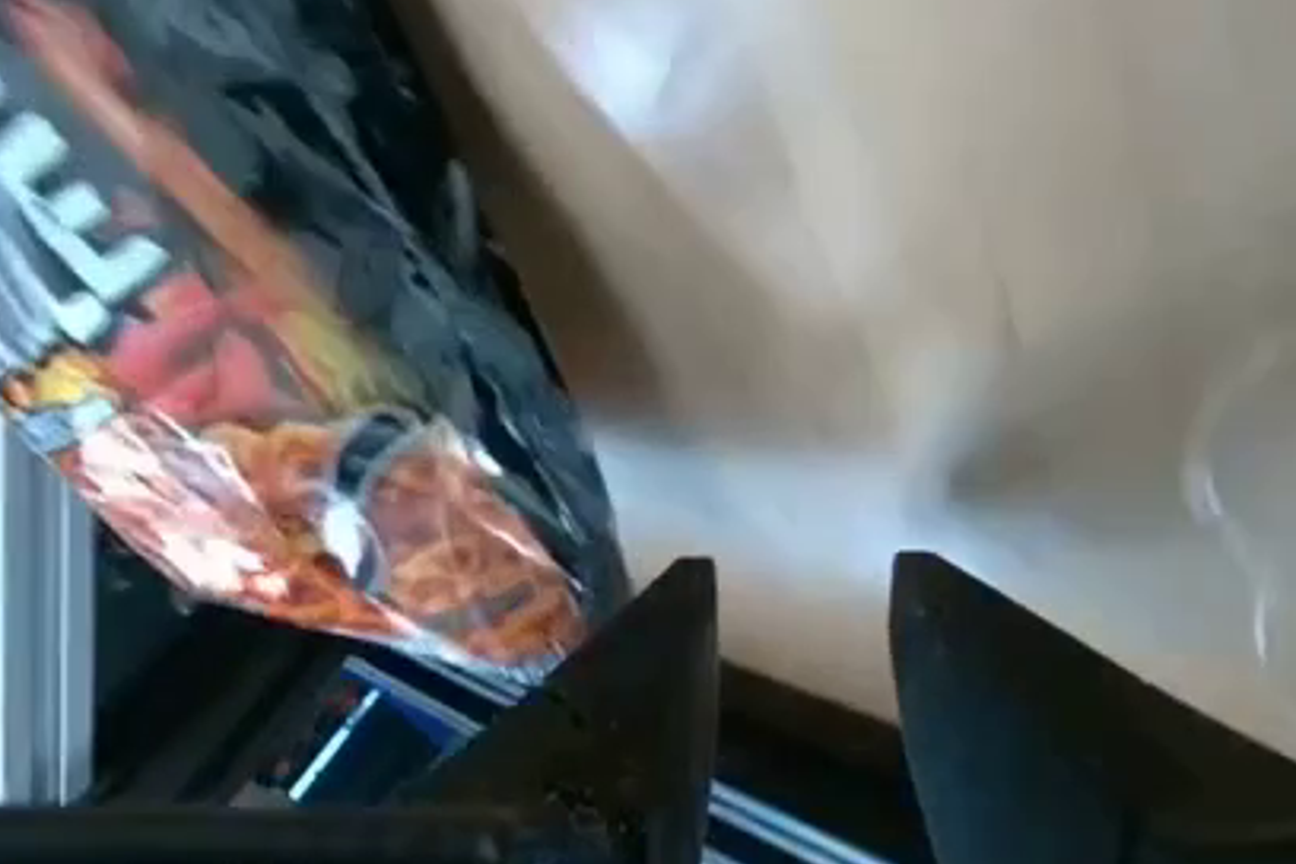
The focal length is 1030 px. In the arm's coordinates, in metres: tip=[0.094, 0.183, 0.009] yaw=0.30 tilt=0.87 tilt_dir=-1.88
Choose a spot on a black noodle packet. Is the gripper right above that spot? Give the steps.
Black noodle packet: at (49, 65)
Going straight down, the gripper lands at: (870, 485)
Offset right in the image ~ -0.075 m
Offset up in the image ~ 0.041 m
Image right, in the arm's axes = (cos(yaw), sin(yaw)) = (cos(0.30), sin(0.30)) = (0.955, 0.296)
Image up, in the arm's axes = (-sin(yaw), cos(yaw)) = (-0.296, 0.955)
Move = offset right * image right + offset up * image up = -0.075 * (0.955, 0.296) + 0.041 * (-0.296, 0.955) = (-0.084, 0.017) m
New position = tip + move = (0.094, 0.183) + (-0.084, 0.017) = (0.010, 0.200) m
Distance to move = sqrt((-0.084)**2 + 0.017**2) = 0.086 m
Lined up (within 0.02 m)? 0.086 >= 0.02, so no
